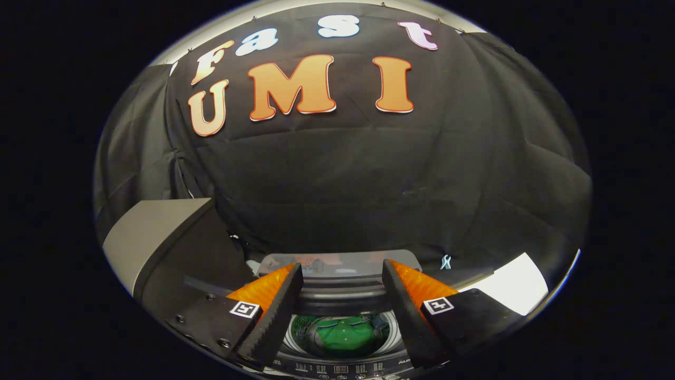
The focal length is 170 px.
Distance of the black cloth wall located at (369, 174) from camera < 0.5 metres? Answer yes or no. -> no
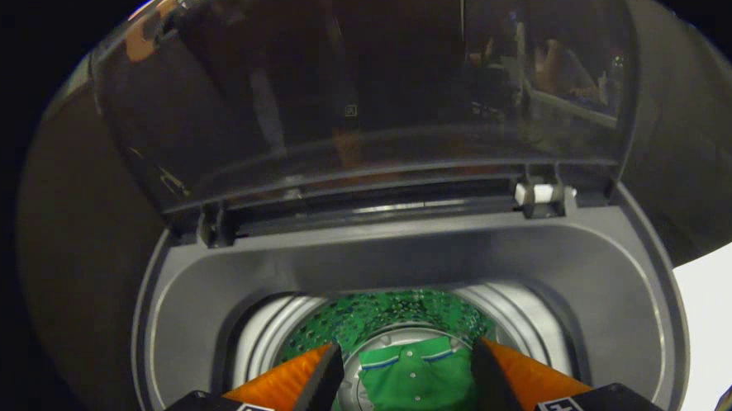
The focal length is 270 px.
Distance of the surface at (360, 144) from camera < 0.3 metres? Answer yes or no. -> yes
